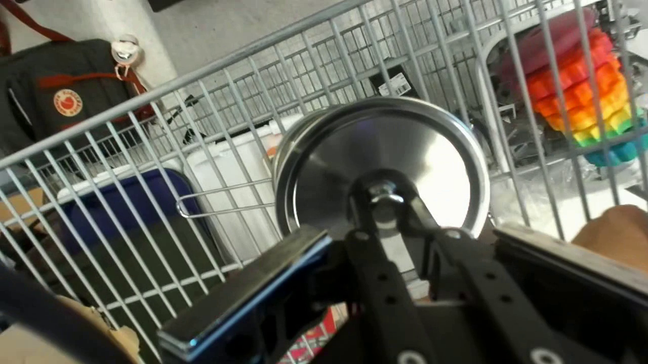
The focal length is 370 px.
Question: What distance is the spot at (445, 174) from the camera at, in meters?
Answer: 0.194

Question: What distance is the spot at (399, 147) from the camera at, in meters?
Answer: 0.192

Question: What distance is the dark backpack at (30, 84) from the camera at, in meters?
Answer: 0.897

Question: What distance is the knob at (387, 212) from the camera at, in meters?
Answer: 0.168

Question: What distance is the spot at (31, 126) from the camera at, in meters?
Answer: 0.905

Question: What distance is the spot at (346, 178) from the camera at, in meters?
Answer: 0.197

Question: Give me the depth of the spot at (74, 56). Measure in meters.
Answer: 0.932

